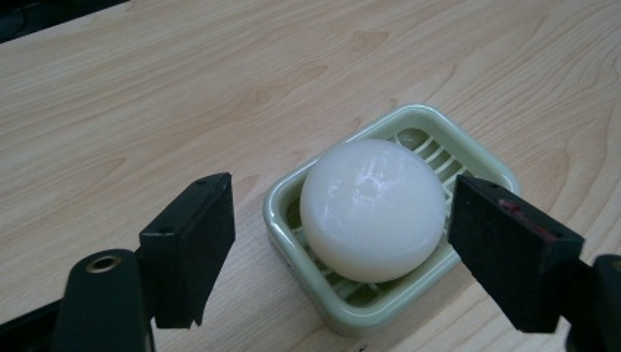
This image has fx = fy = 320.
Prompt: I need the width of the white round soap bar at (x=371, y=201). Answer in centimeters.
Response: About 6.3 centimeters

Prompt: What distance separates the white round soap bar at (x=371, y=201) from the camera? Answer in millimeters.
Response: About 136 millimeters

